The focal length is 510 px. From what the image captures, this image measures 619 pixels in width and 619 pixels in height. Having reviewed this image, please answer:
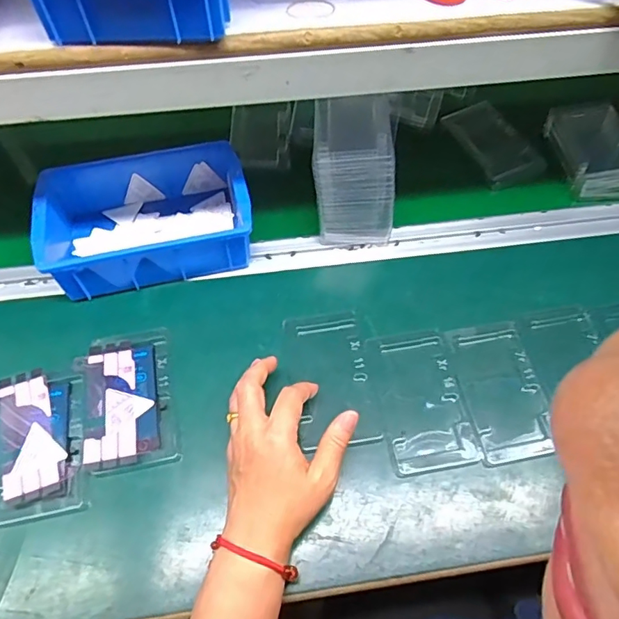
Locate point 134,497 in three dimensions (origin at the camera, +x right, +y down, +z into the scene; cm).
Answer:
(-14.4, 15.5, 41.5)

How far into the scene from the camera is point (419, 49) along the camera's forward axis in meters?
0.384

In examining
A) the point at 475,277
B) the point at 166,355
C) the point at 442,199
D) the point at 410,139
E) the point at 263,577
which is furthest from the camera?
the point at 410,139

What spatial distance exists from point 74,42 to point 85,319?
26.5 cm

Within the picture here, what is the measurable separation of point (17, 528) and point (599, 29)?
60.0cm

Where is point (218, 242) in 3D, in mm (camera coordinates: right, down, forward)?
(-87, -64, 480)

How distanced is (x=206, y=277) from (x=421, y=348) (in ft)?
0.756

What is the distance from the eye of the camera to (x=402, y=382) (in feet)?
1.517

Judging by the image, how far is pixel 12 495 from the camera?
0.409 meters

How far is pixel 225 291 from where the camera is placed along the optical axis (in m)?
0.510

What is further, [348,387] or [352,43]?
[348,387]

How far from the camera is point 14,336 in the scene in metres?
0.514

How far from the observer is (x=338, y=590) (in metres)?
0.386

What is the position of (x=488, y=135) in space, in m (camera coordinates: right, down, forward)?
(0.225, -0.219, 0.635)

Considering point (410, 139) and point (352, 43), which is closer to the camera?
point (352, 43)

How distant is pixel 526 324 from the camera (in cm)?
49.7

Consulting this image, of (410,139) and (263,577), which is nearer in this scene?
(263,577)

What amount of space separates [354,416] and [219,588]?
154 millimetres

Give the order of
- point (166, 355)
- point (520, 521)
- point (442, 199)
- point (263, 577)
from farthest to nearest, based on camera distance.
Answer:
point (442, 199), point (166, 355), point (520, 521), point (263, 577)

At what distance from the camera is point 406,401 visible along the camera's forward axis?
45.3cm

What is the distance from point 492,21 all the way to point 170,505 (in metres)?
0.454

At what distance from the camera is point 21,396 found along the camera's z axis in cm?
45.1

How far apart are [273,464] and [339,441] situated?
5.5 cm
